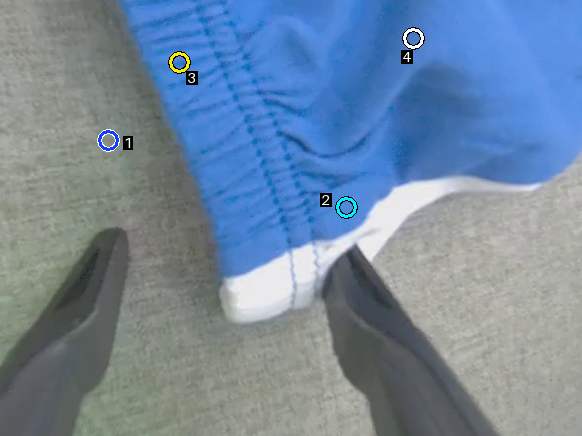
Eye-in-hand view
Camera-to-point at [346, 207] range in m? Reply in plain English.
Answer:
Approximately 0.103 m.
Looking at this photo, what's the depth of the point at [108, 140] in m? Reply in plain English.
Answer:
It's about 0.094 m away.
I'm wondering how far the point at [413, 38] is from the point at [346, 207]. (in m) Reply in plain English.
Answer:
They're about 0.041 m apart.
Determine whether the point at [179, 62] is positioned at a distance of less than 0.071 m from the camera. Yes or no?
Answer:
no
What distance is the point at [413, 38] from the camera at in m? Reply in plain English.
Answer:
I'd estimate 0.110 m.
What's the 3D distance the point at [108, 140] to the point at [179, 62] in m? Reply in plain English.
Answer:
About 0.022 m, straight-line.
